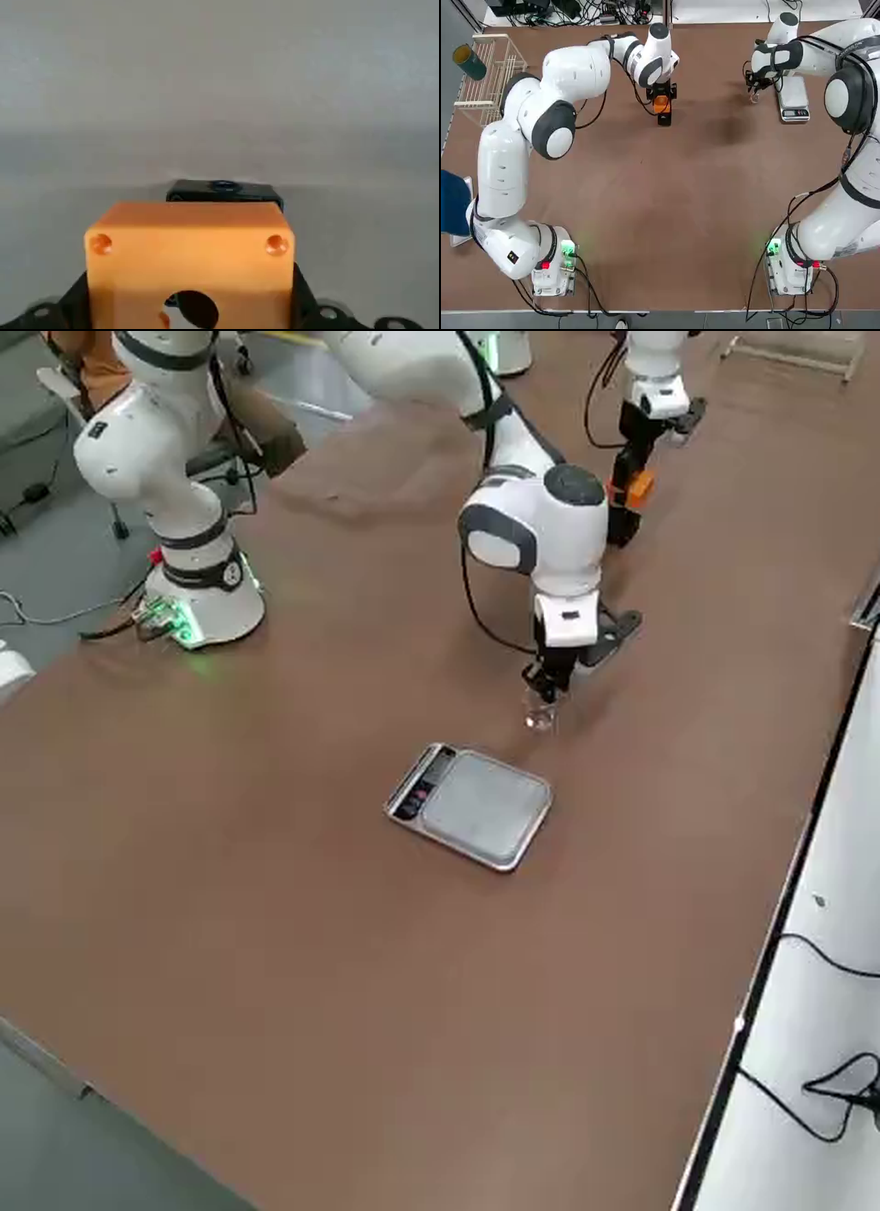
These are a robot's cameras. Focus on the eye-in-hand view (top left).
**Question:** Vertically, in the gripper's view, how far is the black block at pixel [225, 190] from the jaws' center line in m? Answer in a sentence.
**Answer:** The up/down offset of the black block at pixel [225, 190] from the tool axis, in the gripper's own frame, is 0.029 meters up.

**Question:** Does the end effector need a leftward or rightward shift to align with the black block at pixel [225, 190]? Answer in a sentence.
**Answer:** To grasp the black block at pixel [225, 190], the jaws have to slide right.

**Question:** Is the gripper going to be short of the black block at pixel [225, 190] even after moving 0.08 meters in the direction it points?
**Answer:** Nope.

